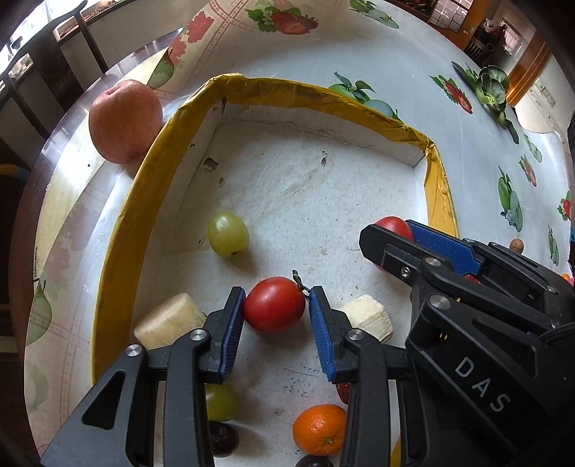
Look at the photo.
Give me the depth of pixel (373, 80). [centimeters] 18 cm.
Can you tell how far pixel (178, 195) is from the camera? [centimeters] 14 cm.
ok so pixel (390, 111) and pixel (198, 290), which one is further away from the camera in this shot Pixel (390, 111).
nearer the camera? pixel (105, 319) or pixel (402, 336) Pixel (105, 319).
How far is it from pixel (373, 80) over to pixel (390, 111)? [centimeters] 5 cm.
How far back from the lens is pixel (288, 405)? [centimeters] 11 cm.
